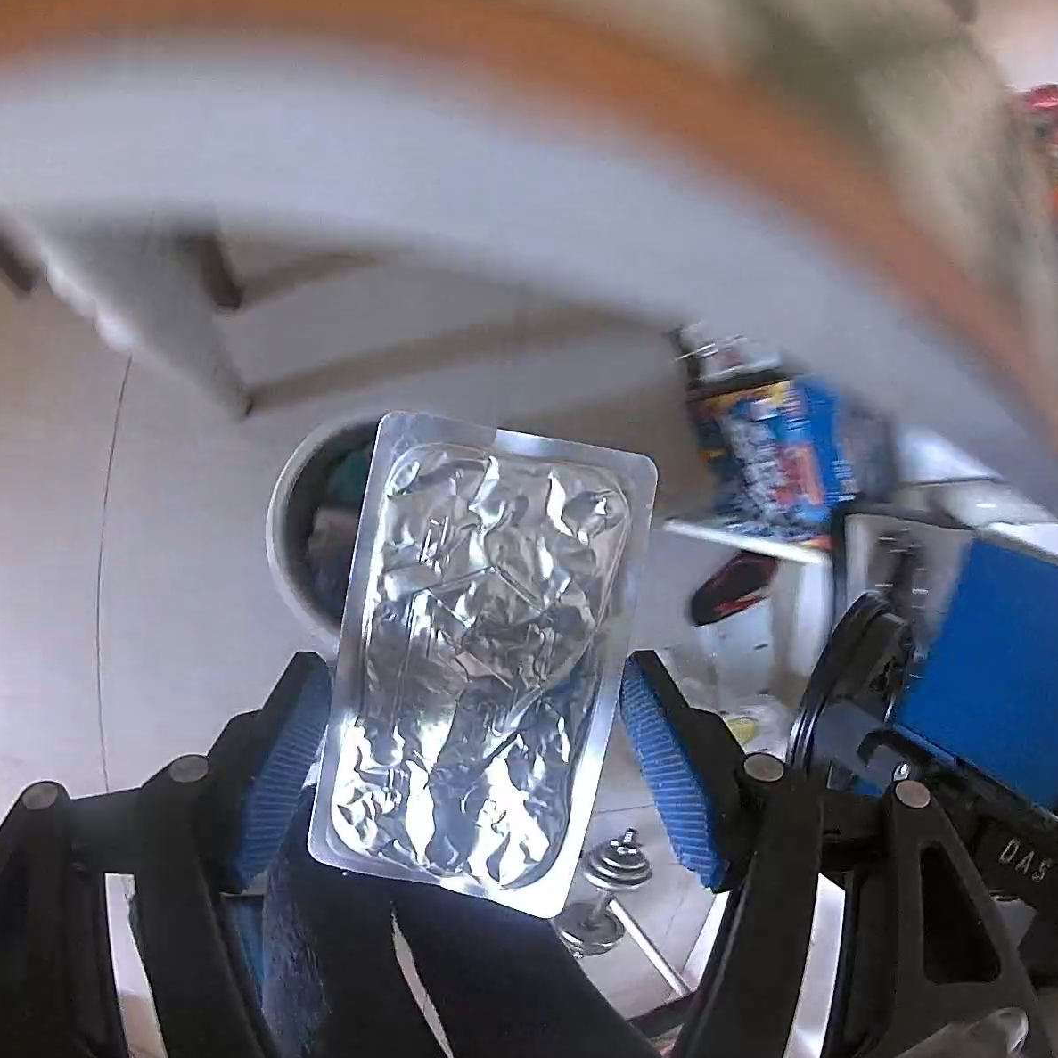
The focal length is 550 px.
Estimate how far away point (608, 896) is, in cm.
79.6
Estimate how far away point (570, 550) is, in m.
0.109
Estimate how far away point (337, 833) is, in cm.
10.7
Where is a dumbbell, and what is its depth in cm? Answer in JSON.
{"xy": [612, 873], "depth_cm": 76.5}
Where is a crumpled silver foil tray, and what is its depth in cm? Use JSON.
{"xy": [479, 651], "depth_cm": 10.8}
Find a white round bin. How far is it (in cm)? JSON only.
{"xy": [284, 535], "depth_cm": 49.9}
